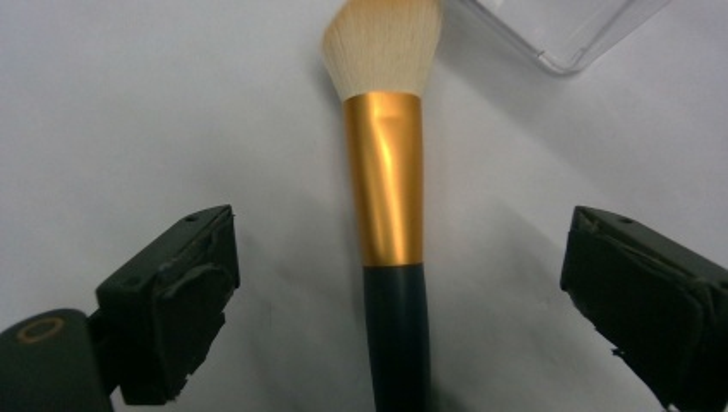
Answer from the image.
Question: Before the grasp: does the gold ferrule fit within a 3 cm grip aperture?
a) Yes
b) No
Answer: a) Yes

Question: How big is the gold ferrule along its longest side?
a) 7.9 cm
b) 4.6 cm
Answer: b) 4.6 cm

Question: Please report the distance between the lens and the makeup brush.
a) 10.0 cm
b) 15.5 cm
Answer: a) 10.0 cm

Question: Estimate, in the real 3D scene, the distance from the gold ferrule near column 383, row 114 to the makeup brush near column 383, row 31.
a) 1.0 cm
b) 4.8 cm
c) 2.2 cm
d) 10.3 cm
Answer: c) 2.2 cm

